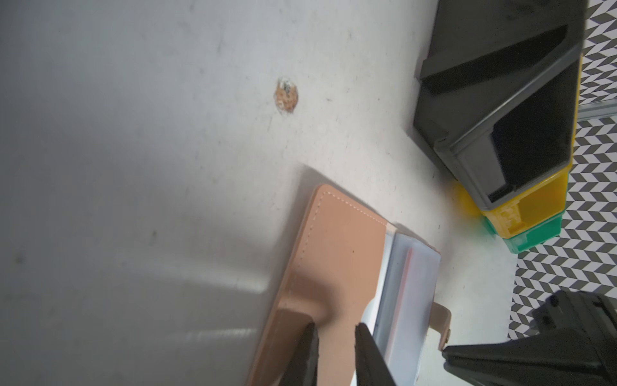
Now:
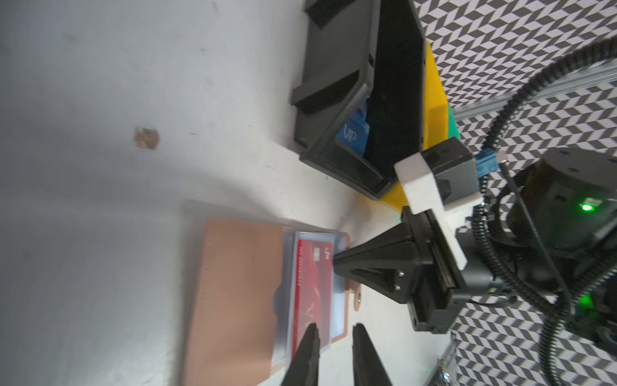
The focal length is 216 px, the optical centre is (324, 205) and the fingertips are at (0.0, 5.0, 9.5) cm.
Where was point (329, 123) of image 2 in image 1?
[493, 103]
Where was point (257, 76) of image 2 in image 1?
[392, 36]
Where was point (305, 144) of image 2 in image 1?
[441, 130]
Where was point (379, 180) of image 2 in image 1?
[500, 185]
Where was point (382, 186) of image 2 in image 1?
[501, 194]
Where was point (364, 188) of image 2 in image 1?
[480, 192]
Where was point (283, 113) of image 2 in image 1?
[408, 89]
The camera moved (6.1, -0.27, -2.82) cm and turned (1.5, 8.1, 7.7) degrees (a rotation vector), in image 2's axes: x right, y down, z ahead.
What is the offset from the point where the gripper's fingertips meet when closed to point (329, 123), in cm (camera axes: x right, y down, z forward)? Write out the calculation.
Same point in image 1: (493, 103)
Lens distortion: small
With the camera's turn undone = (493, 103) rotated by (-1.5, -8.1, -7.7) degrees = (434, 101)
Parallax in x = 434 - 329 = 105 px
Pixels from centre = 434 - 324 = 110 px
Depth = (focal length * move right - pixels from centre * move ahead) / parallax = (216 * 6.1 - 110 * (-2.82)) / 105 = (1317.6 - (-310.2)) / 105 = 1627.8 / 105 = 15.5 cm
Right of the camera ~ 0.4 cm
Down from the camera ~ -5.5 cm
Offset = (right, down, depth) - fingertips = (0.4, -5.5, 15.5) - (0.0, 5.0, 9.5) = (0.4, -10.5, 6.0) cm
Between the fingers? no
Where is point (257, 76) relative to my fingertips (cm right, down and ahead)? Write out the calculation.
Same point in image 1: (392, 36)
Lens distortion: small
With the camera's turn undone = (392, 36) rotated by (-1.5, -8.1, -7.7) degrees = (337, 44)
Parallax in x = 337 - 257 = 80 px
Pixels from centre = 337 - 324 = 13 px
Depth = (focal length * move right - pixels from centre * move ahead) / parallax = (216 * 6.1 - 13 * (-2.82)) / 80 = (1317.6 - (-36.66)) / 80 = 1354.26 / 80 = 16.9 cm
Right of the camera ~ -5.3 cm
Down from the camera ~ -9.5 cm
Offset = (right, down, depth) - fingertips = (-5.3, -9.5, 16.9) - (0.0, 5.0, 9.5) = (-5.3, -14.5, 7.4) cm
Between the fingers? no
